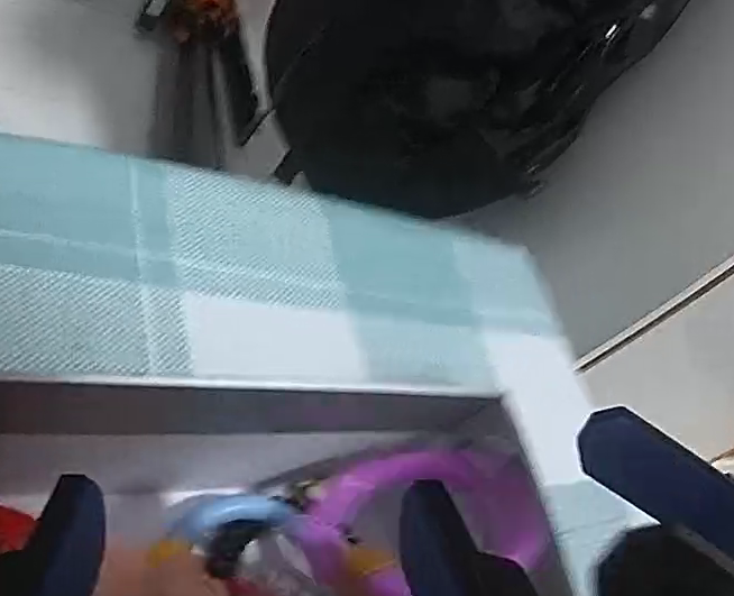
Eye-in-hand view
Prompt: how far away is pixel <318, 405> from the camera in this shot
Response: Approximately 15.4 centimeters.

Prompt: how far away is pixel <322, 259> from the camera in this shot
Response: Approximately 27.0 centimeters.

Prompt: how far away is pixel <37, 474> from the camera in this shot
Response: Approximately 13.8 centimeters.

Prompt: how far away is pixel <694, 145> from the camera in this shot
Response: Approximately 43.5 centimeters.

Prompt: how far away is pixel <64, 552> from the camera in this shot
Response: Approximately 8.5 centimeters.

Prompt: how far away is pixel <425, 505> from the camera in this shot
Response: Approximately 10.9 centimeters.

